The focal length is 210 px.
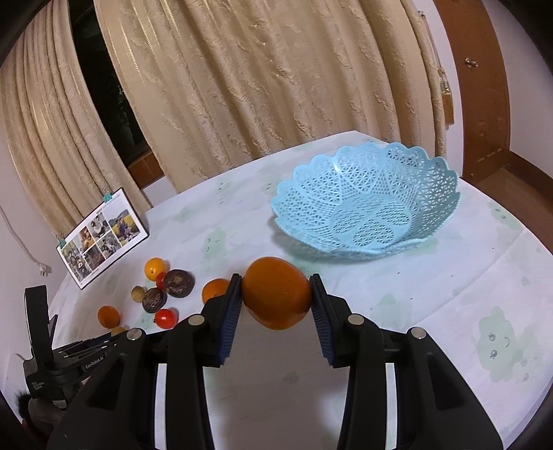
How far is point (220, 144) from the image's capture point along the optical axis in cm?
63.9

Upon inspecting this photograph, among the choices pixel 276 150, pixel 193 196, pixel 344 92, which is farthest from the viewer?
pixel 276 150

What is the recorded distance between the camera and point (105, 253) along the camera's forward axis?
0.425 meters

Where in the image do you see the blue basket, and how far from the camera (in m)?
[431, 222], 0.176 m

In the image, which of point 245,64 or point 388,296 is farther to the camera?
point 245,64

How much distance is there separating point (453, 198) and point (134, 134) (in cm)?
201.8

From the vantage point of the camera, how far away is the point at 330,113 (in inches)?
28.58

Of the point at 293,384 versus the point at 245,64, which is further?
the point at 245,64

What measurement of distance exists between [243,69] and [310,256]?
27.74 inches

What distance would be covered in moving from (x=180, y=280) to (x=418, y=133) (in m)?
0.965

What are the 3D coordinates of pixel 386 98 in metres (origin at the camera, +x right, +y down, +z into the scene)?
(0.429, -0.491, 0.617)

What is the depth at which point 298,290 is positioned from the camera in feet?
0.338

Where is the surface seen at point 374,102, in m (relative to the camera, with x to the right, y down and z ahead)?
(0.390, -0.484, 0.660)

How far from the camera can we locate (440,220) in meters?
0.158

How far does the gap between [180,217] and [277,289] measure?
430 mm

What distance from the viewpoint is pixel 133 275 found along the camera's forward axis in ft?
1.147

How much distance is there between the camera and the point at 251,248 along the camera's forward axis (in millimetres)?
285

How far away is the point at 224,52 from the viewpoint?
18.20 inches
